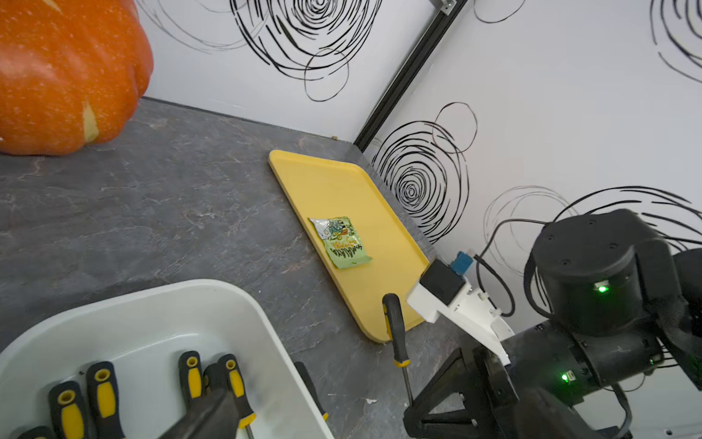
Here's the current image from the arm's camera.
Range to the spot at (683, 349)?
6.9 in.
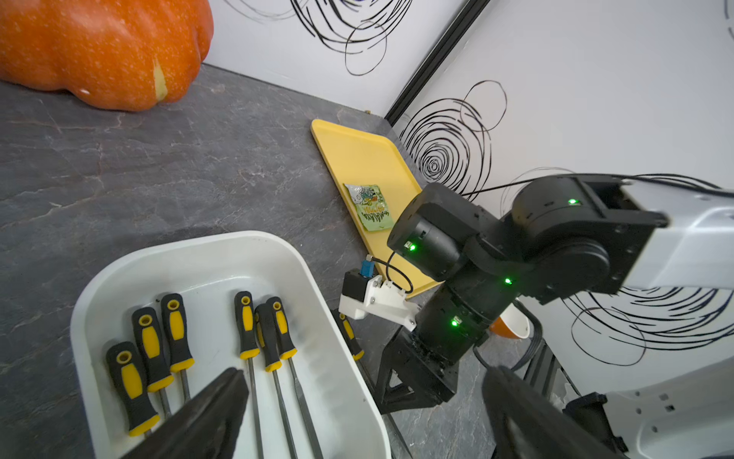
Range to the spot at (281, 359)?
10.2 in.
